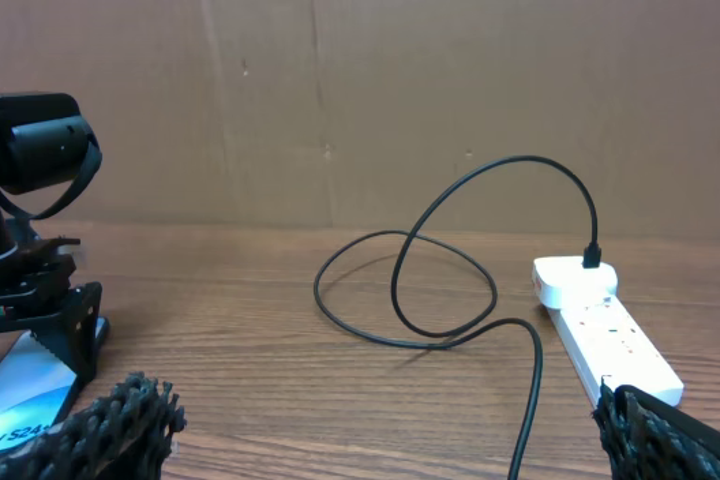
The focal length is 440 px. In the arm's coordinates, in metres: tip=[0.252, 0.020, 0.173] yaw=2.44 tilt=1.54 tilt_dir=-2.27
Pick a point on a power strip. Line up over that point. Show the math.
Power strip: pixel (614, 355)
Where the gripper would land: below the picture
Offset right in the picture ≈ 0.168 m
Offset up in the picture ≈ 0.207 m
Picture right, in the arm's axes = (cos(yaw), sin(yaw)) = (cos(2.44), sin(2.44)) = (-0.764, 0.645)
Picture up, in the arm's axes = (-sin(yaw), cos(yaw)) = (-0.645, -0.764)
Move = offset right · picture right + offset up · picture up = 0.168 · (-0.764, 0.645) + 0.207 · (-0.645, -0.764) = (-0.262, -0.050) m
New position = tip + move = (0.252, 0.020) + (-0.262, -0.050) = (-0.010, -0.030) m
Length of the move = √((-0.262)² + (-0.050)²) = 0.267 m
Already lined up (within 0.02 m)? 0.267 ≥ 0.02, so no
